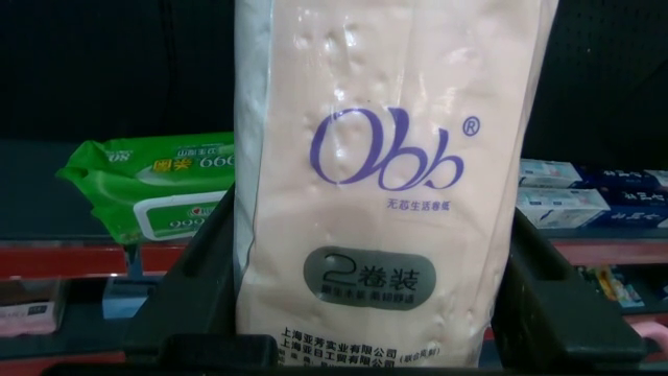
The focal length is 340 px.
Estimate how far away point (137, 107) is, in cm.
54.4
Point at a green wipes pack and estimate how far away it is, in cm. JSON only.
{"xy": [153, 181], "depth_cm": 29.3}
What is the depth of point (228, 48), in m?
0.526
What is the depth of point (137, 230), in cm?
32.5
